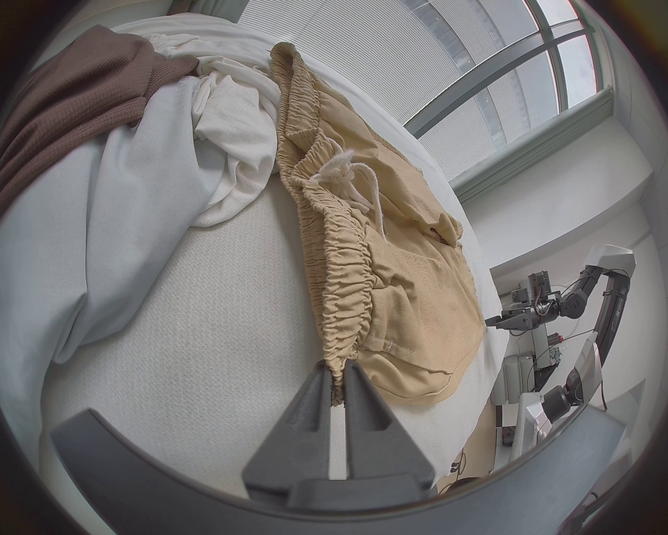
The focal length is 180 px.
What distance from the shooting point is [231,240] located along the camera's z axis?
0.321 feet

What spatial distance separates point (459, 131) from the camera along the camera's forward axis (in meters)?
1.009

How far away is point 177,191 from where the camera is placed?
69mm

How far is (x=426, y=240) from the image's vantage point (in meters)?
0.242

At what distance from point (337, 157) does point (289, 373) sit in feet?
0.449

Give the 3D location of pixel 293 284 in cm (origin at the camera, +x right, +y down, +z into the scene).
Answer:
(-2.5, 1.1, 11.1)

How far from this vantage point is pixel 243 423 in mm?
63

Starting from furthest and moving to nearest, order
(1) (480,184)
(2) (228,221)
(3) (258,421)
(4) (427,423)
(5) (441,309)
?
1. (1) (480,184)
2. (5) (441,309)
3. (4) (427,423)
4. (2) (228,221)
5. (3) (258,421)

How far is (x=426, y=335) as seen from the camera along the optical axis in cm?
17.0

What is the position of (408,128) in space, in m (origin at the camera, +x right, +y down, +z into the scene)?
(0.568, -1.063, 1.097)

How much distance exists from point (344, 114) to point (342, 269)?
0.494ft

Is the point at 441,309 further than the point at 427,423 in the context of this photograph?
Yes

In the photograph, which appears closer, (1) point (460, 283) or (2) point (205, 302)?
(2) point (205, 302)

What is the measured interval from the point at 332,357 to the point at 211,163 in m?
0.131

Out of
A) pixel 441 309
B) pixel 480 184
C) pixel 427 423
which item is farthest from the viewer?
pixel 480 184

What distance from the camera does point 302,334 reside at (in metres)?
0.101

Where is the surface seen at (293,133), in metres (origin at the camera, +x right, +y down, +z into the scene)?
(-0.031, -0.101, 0.114)

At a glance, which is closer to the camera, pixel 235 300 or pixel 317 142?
pixel 235 300

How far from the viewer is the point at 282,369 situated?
8.6cm

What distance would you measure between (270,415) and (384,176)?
0.205 metres

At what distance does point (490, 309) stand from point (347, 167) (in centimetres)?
65.4

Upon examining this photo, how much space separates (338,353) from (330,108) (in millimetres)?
188

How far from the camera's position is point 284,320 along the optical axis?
3.86 inches
